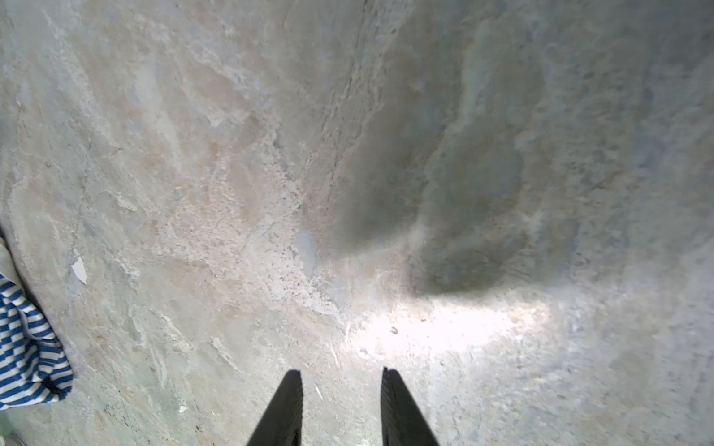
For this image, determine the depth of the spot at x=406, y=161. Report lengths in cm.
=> approx. 9.8 cm
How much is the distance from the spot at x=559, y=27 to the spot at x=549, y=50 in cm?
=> approx. 0.5 cm
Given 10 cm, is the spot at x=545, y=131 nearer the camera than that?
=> yep
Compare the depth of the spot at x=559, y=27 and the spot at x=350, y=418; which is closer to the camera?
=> the spot at x=559, y=27
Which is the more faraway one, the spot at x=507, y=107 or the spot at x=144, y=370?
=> the spot at x=144, y=370
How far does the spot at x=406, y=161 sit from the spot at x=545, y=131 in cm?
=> approx. 3.7 cm
